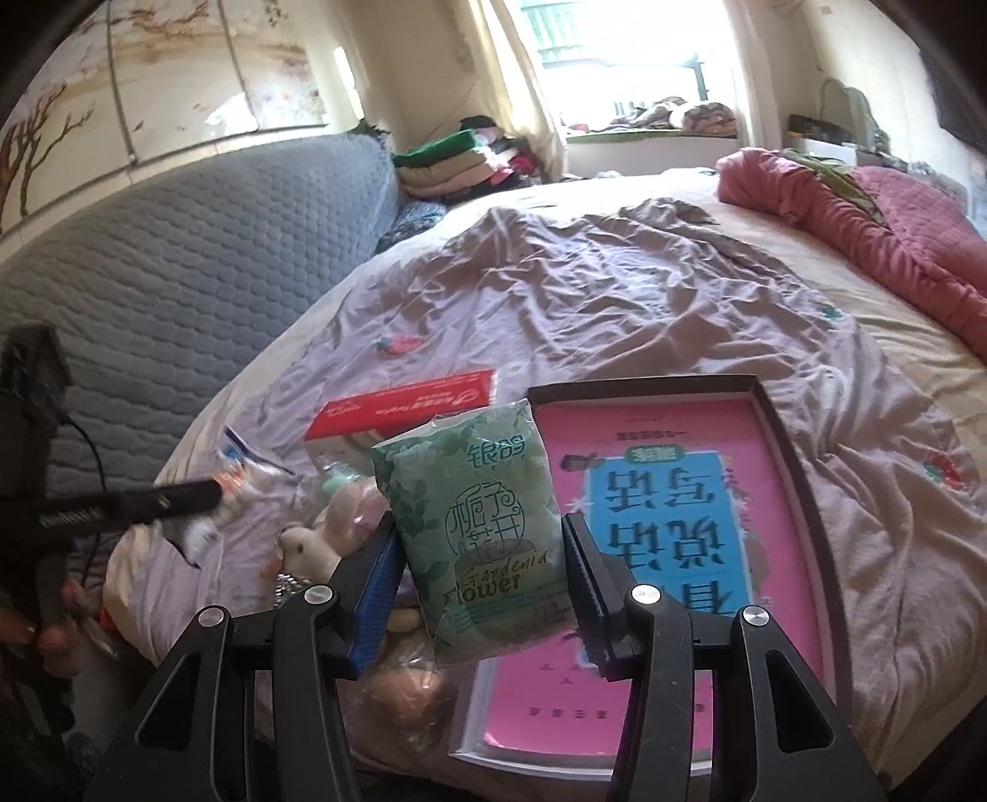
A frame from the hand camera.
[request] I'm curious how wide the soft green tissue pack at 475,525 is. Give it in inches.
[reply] Approx. 1.8 in.
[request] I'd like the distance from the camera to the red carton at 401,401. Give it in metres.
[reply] Approx. 0.313 m.
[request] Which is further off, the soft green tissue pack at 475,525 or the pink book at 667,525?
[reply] The pink book.
